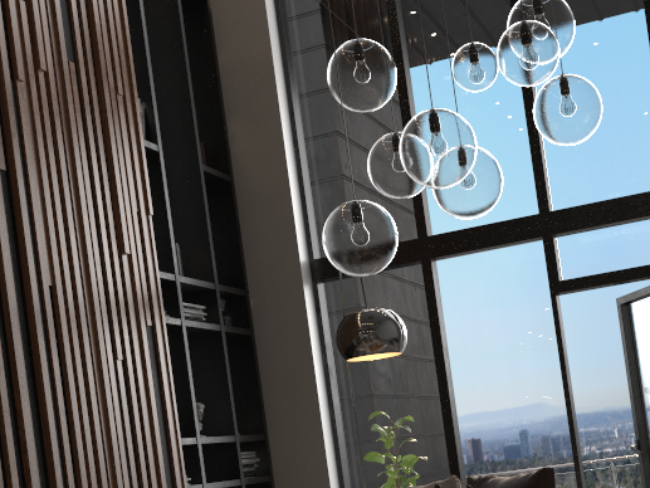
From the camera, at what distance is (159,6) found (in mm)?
7922

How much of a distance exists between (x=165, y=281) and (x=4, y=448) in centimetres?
218

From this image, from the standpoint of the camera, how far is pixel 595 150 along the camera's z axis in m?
7.37

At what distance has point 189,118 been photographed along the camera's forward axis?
304 inches

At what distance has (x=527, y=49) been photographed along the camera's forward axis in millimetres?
3281

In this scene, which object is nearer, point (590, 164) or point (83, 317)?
point (83, 317)

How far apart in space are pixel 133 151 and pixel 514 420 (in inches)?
118

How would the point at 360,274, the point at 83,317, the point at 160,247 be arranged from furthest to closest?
the point at 160,247 → the point at 83,317 → the point at 360,274

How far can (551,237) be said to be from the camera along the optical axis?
7.29m

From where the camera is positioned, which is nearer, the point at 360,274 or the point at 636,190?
the point at 360,274

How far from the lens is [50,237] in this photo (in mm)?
5616

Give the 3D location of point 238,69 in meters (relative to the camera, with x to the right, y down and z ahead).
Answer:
(-0.60, -1.20, 8.19)

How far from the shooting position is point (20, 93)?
18.7 feet

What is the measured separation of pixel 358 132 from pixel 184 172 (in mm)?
1279

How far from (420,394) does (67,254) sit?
112 inches

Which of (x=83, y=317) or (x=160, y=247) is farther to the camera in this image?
(x=160, y=247)

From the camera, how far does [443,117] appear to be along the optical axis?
3.36 m

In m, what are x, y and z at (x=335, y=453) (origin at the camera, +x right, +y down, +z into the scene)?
(0.06, 1.47, 7.67)

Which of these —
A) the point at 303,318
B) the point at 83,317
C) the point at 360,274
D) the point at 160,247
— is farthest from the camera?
the point at 303,318

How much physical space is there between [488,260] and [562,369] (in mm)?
924

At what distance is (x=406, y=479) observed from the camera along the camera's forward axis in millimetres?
7550

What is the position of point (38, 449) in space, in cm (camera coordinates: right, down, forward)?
(-134, 96, 517)

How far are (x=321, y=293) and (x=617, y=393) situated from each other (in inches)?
695
